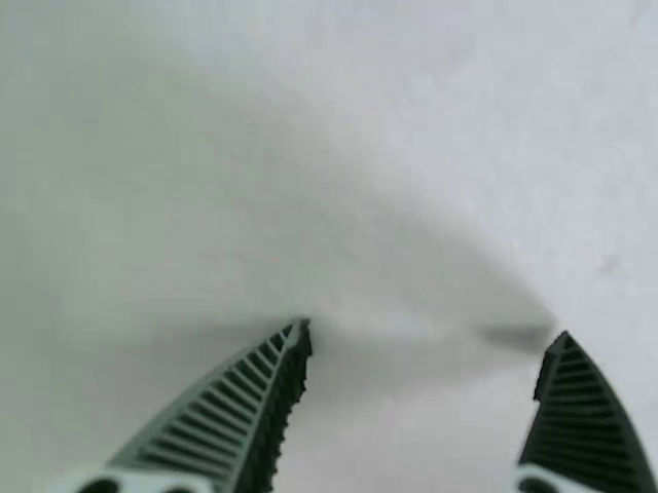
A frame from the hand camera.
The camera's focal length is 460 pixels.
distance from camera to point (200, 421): 3.4 inches
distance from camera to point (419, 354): 4.7 inches
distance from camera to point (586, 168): 4.0 inches
